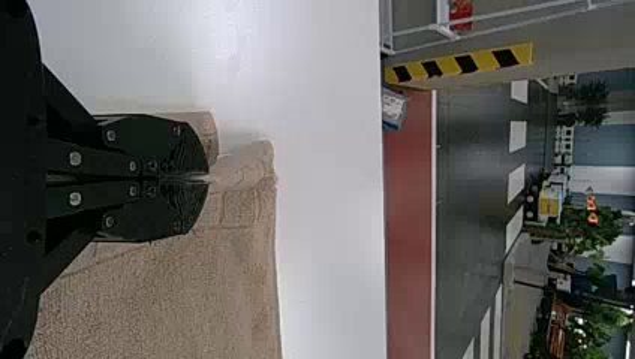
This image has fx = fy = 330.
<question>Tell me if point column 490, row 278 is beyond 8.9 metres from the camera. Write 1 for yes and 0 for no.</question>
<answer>0</answer>
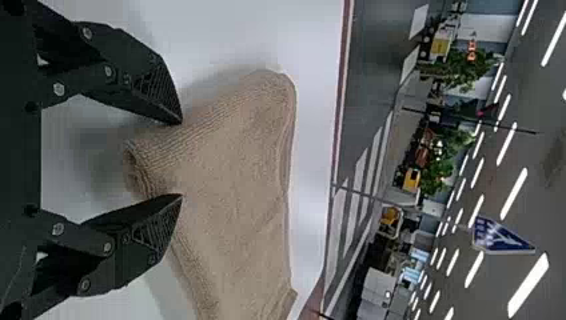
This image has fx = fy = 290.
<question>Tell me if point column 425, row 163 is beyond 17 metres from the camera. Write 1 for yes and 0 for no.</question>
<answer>0</answer>
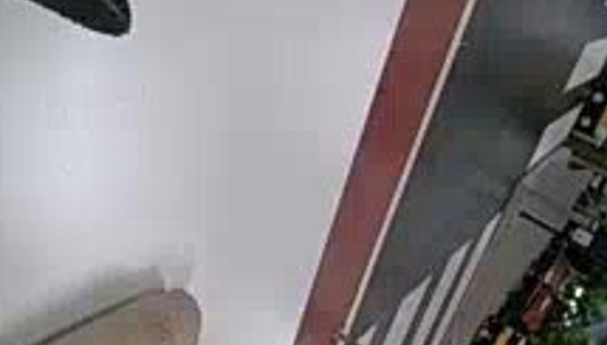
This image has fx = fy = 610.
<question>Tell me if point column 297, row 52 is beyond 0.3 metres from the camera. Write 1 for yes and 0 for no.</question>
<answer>1</answer>
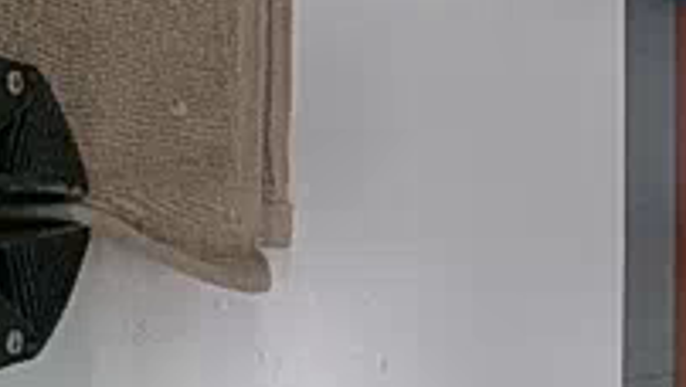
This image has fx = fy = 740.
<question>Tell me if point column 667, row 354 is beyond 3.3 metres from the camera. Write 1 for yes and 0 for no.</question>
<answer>0</answer>
